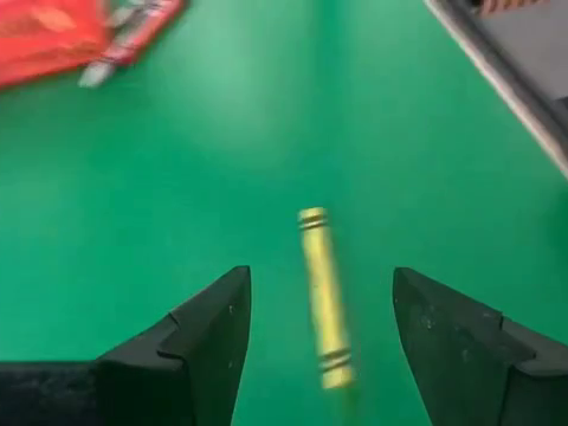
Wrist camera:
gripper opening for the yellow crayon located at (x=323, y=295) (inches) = 0.5
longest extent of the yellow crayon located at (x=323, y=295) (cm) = 7.7
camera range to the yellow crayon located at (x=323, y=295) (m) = 0.158
